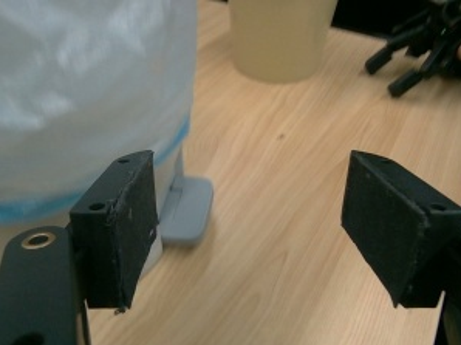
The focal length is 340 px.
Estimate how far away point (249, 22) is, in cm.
43.9
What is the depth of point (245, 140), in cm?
39.8
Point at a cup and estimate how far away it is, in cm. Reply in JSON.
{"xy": [279, 27], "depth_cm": 42.7}
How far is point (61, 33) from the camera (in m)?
0.108
